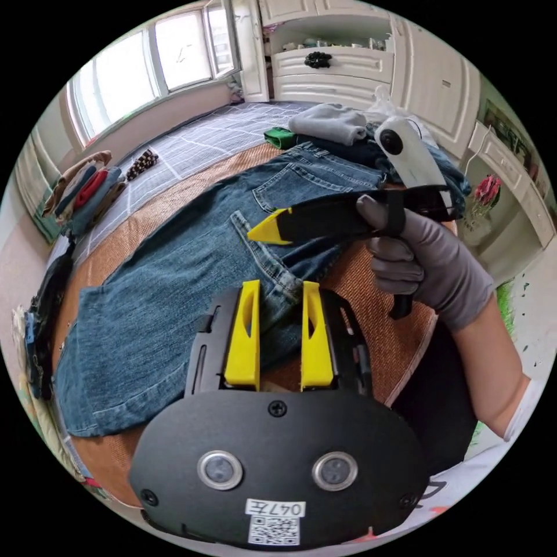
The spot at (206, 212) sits 0.33 m from the camera.
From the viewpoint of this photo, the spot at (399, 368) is 0.20 m away.
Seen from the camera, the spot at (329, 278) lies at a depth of 0.26 m.
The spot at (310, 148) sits 0.43 m from the camera.
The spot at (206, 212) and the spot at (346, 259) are 0.31 m apart.
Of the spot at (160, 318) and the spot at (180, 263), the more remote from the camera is the spot at (180, 263).
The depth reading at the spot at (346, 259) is 0.27 m.
